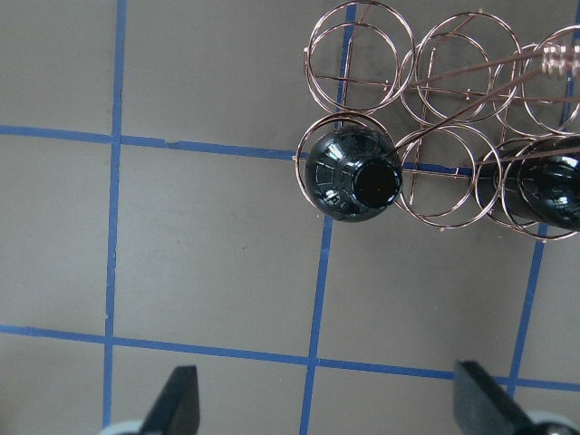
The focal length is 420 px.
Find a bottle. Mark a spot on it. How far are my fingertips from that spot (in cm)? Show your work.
Where the fingertips would meet: pixel (323, 372), depth: about 16.0 cm
Bottle: pixel (353, 171), depth: about 21.3 cm
Ahead = object depth - fingertip depth = 21.3 - 16.0 = 5.3 cm
Right of the fingertips: about 1.9 cm
Down from the fingertips: about -8.2 cm
Distance = sqrt(ahead^2 + right^2 + down^2) = sqrt(5.3^2 + 1.9^2 + (-8.2)^2) = 9.9 cm
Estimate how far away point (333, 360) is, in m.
0.499
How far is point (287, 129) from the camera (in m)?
0.459
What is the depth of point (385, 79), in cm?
44.9
